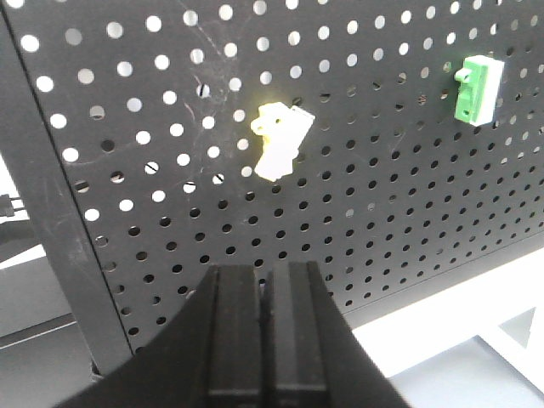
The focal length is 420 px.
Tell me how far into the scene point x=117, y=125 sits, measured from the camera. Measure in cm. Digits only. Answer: 18.7
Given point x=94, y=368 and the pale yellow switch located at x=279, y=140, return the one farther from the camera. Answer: point x=94, y=368
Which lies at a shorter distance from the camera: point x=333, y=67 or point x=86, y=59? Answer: point x=86, y=59
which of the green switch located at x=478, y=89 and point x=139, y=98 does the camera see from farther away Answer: green switch located at x=478, y=89
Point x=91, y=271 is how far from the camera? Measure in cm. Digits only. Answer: 21.1
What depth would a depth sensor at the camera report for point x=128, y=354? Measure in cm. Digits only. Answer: 24.3
